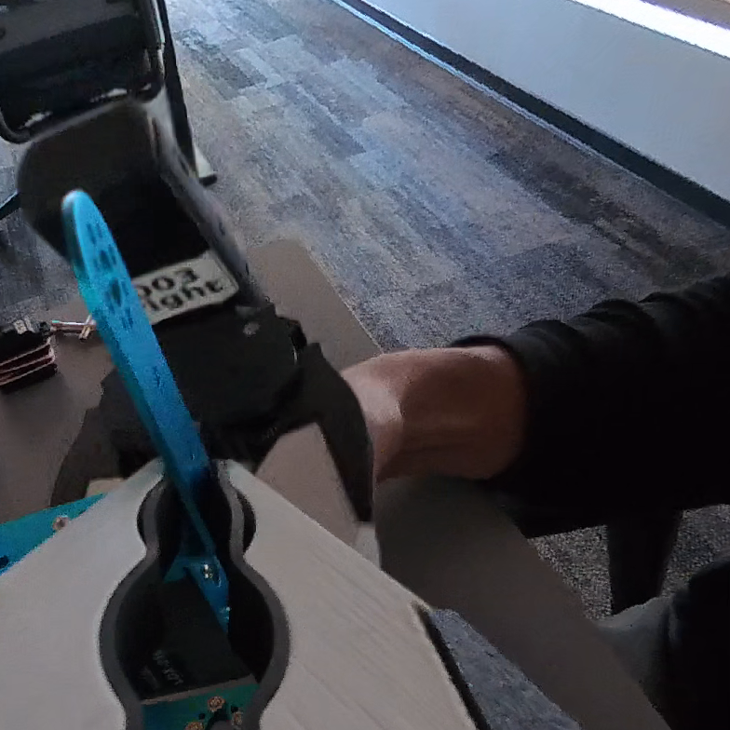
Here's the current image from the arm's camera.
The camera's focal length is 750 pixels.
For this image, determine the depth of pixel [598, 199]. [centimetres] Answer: 223.3 centimetres.
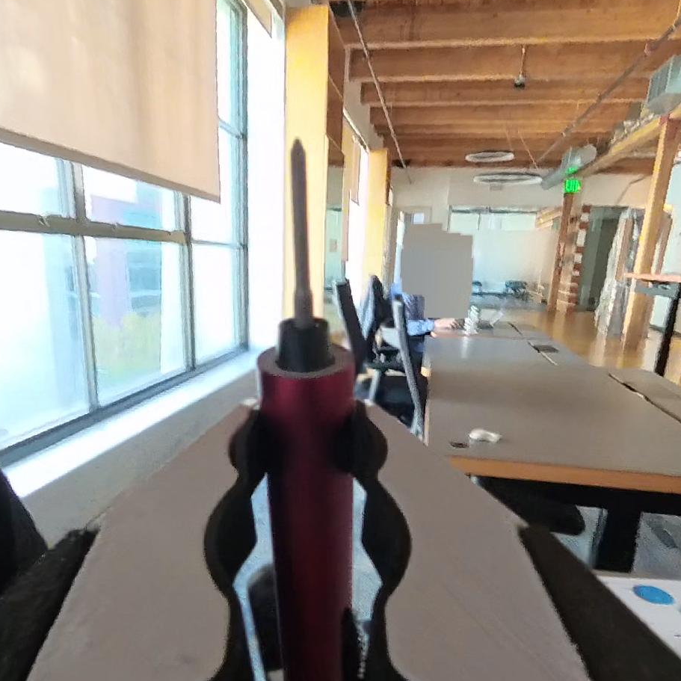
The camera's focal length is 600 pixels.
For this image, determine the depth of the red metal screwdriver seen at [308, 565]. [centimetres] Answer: 13.6 centimetres.
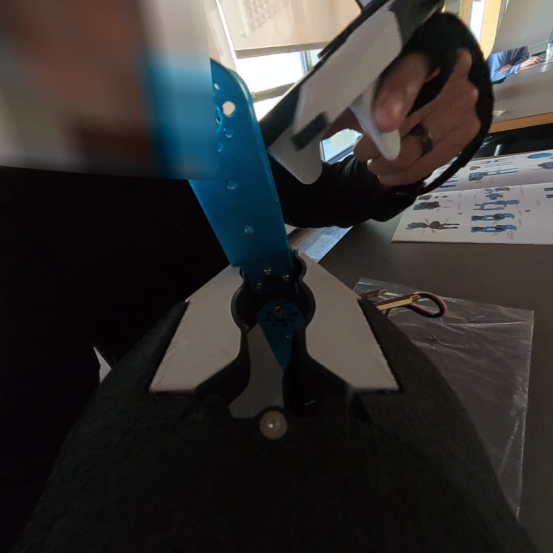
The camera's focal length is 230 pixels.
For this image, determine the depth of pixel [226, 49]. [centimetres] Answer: 156.0 centimetres.
